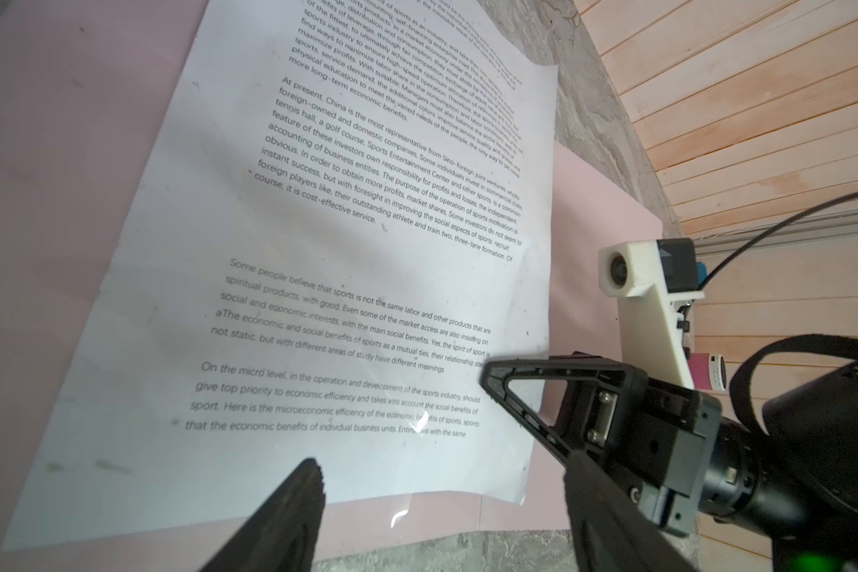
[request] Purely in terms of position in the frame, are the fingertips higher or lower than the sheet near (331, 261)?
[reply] Lower
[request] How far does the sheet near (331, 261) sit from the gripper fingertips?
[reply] Roughly 10.6 cm
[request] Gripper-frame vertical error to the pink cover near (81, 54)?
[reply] 10.1 cm up
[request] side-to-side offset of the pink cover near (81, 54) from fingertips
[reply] 11.8 cm left
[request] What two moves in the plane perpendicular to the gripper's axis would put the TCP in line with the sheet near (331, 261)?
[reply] 5.2 cm left, 2.3 cm up
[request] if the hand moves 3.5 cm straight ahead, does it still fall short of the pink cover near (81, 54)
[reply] Yes
